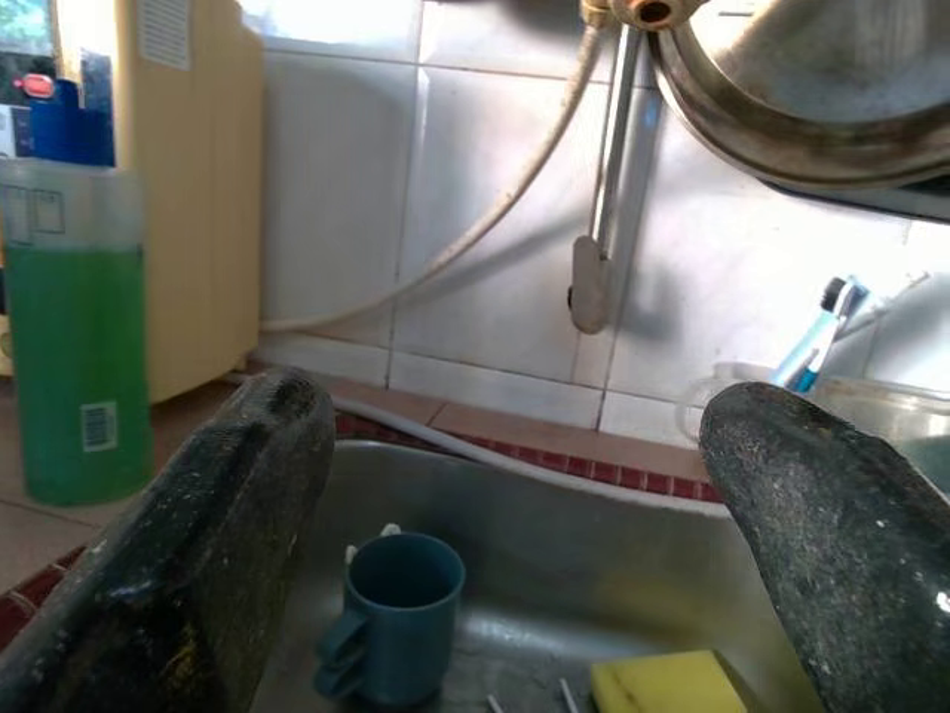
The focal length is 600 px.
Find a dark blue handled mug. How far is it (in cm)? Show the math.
Pixel: (394, 615)
Edge pixels: (342, 607), (455, 629)
Span in the image = sqrt((455 - 342)^2 + (629 - 607)^2) = 115 px
True span: about 7.6 cm
Distance = focal length * true span / span in the image = 600 * 7.6 / 115 = 39.7 cm
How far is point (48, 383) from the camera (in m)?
0.29
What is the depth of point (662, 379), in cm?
49.9
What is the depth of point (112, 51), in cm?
33.1
